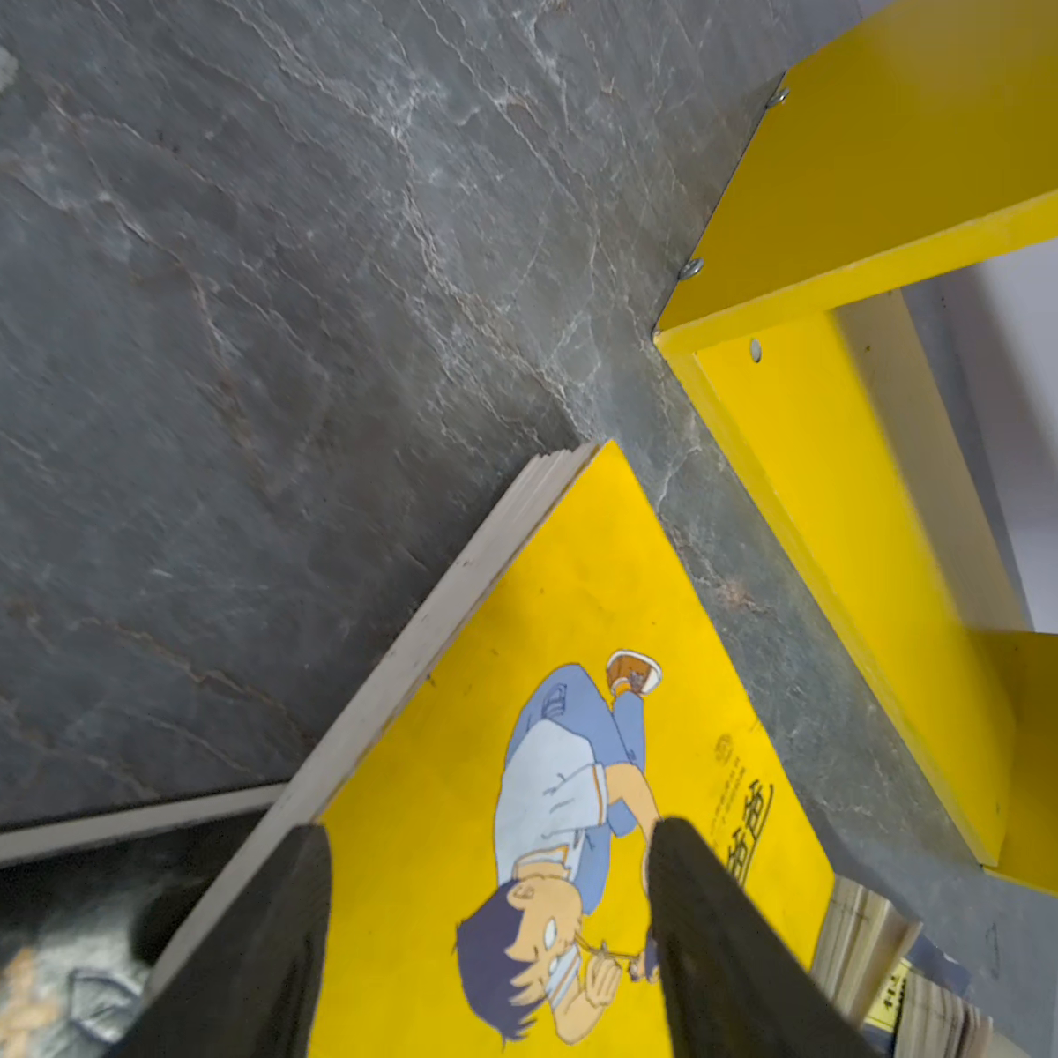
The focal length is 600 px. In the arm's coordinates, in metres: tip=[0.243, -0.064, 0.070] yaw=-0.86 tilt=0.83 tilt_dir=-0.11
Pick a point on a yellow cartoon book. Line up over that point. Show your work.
Yellow cartoon book: pixel (553, 718)
Where the gripper would land: (373, 803)
Gap right in the image ≈ 0.049 m
Gap up in the image ≈ 0.008 m
Image right, in the arm's axes = (cos(yaw), sin(yaw)) = (cos(-0.86), sin(-0.86)) = (0.652, -0.758)
Image up, in the arm's axes = (-sin(yaw), cos(yaw)) = (0.758, 0.652)
Move = gap right * image right + gap up * image up = 0.049 * (0.652, -0.758) + 0.008 * (0.758, 0.652) = (0.038, -0.032) m
New position = tip + move = (0.243, -0.064) + (0.038, -0.032) = (0.281, -0.096) m
Distance to move = sqrt(0.038^2 + (-0.032)^2) = 0.050 m
Lined up to begin with (within 0.02 m)? 0.050 >= 0.02, so no
